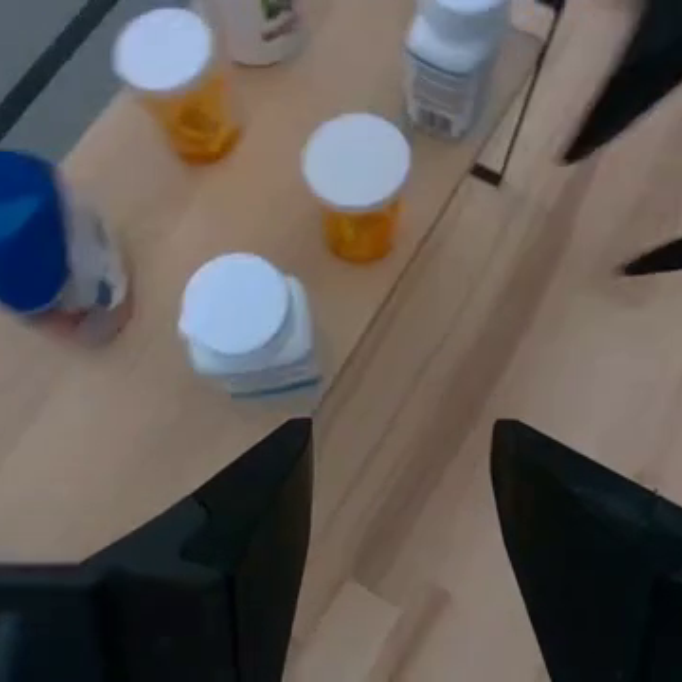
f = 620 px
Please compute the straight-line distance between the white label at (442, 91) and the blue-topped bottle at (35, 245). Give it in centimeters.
As the crow flies, the white label at (442, 91) to the blue-topped bottle at (35, 245) is 19.5 centimeters.
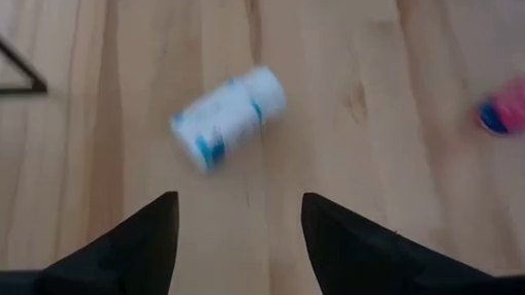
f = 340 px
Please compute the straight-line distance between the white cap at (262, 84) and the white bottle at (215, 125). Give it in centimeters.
As the crow flies, the white cap at (262, 84) to the white bottle at (215, 125) is 4.8 centimeters.
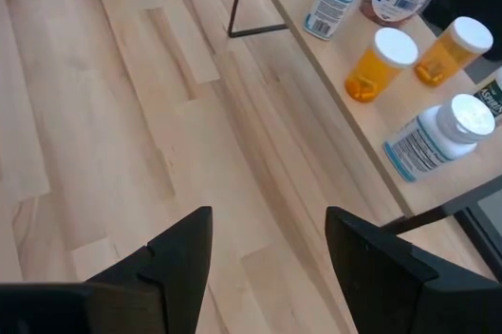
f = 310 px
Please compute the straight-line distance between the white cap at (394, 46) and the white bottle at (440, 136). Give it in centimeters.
As the crow flies, the white cap at (394, 46) to the white bottle at (440, 136) is 9.6 centimeters.
